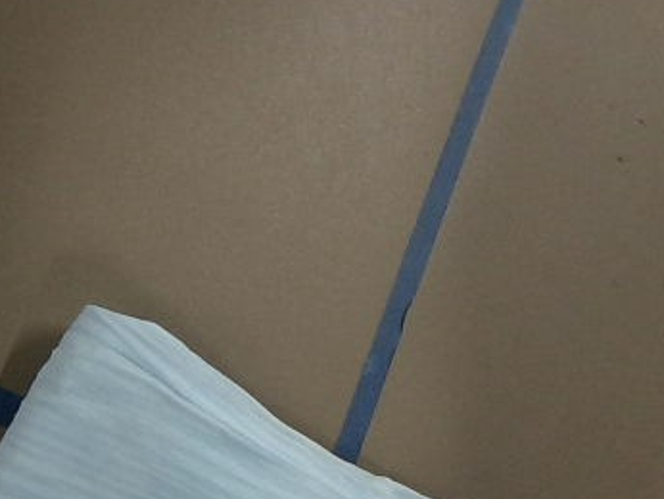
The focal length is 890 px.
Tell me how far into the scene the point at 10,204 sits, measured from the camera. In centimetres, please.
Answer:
About 24.6 cm.
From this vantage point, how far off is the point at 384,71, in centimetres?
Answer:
About 31.9 cm.
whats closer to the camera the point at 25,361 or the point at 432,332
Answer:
The point at 25,361.
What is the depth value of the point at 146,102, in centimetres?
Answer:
About 27.2 cm.
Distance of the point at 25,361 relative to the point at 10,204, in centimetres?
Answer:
About 4.5 cm.
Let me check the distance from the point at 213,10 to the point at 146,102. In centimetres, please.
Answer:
About 4.0 cm.
